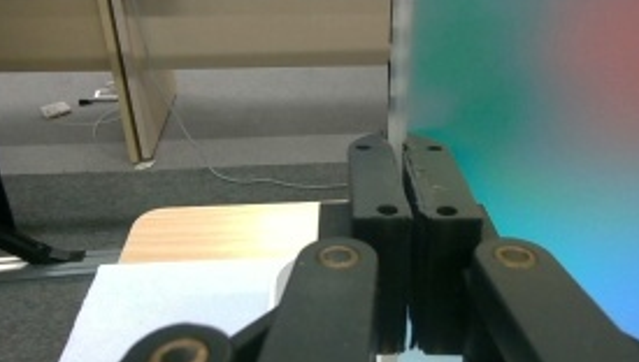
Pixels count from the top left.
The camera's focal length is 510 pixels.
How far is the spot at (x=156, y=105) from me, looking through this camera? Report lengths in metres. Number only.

1.9

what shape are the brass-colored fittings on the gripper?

round, like rings

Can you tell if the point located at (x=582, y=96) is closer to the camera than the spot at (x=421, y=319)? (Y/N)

N

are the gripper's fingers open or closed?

closed, or very nearly

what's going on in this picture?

a black robot gripper is over a white surface and a light wood board, with a colorful blurry panel on the right and a grey carpeted floor with a white cable behind.

